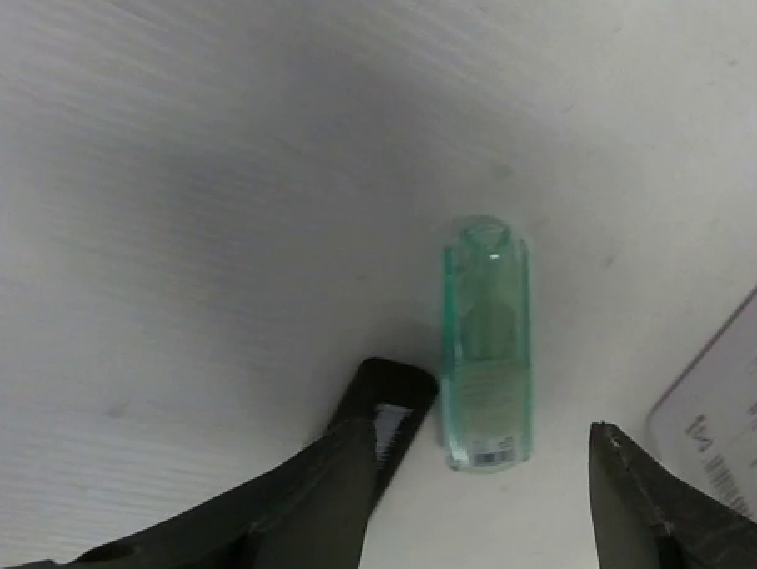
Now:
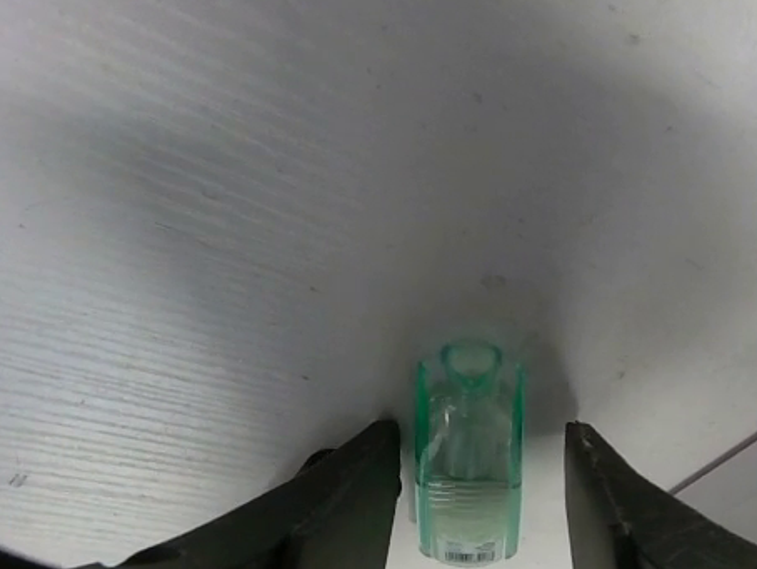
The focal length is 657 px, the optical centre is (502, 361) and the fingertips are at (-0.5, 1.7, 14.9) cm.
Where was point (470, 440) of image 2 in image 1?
[490, 313]
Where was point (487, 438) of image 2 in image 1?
[504, 309]
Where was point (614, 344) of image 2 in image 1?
[600, 229]
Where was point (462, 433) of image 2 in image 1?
[484, 306]
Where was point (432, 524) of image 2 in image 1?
[460, 422]
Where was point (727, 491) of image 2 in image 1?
[714, 372]
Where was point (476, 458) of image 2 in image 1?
[495, 333]
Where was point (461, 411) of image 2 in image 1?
[482, 281]
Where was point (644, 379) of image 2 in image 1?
[628, 266]
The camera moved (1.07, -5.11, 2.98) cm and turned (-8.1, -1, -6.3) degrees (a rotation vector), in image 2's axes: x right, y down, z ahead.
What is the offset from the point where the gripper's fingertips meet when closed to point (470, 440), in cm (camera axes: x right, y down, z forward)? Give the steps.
In image 1: (490, 313)
Lens distortion: small
Without the rotation = (490, 313) rotated by (8.1, 1, 6.3) degrees = (512, 218)
Disparity in y = 218 - 440 = -222 px
Pixels from centre = 218 - 361 = -143 px
Depth = (focal length · move down - pixels from centre · move ahead) / disparity = (657 · (-5.11) - (-143) · 2.98) / (-222) = (-3357.27 - (-426.14)) / (-222) = -2931.13 / (-222) = 13.2 cm
Right of the camera = (x - centre x) · depth / focal length = (470 - 502) · 13.2 / 657 = -0.6 cm
Down from the camera = (y - centre y) · depth / focal length = (440 - 361) · 13.2 / 657 = 1.6 cm
From the fingertips = (right, down, depth) - fingertips = (-0.6, 1.6, 13.2) - (-0.5, 1.7, 14.9) = (-0.1, -0.1, -1.7) cm
Between the fingers? maybe
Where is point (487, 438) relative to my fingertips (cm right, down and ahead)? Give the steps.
In image 1: (504, 309)
Lens distortion: small
Without the rotation = (504, 309) rotated by (8.1, 1, 6.3) degrees = (527, 215)
Disparity in y = 215 - 438 = -223 px
Pixels from centre = 215 - 361 = -146 px
Depth = (focal length · move down - pixels from centre · move ahead) / disparity = (657 · (-5.11) - (-146) · 2.98) / (-223) = (-3357.27 - (-435.08)) / (-223) = -2922.19 / (-223) = 13.1 cm
Right of the camera = (x - centre x) · depth / focal length = (487 - 502) · 13.1 / 657 = -0.3 cm
Down from the camera = (y - centre y) · depth / focal length = (438 - 361) · 13.1 / 657 = 1.5 cm
From the fingertips = (right, down, depth) - fingertips = (-0.3, 1.5, 13.1) - (-0.5, 1.7, 14.9) = (0.2, -0.2, -1.8) cm
Between the fingers? maybe
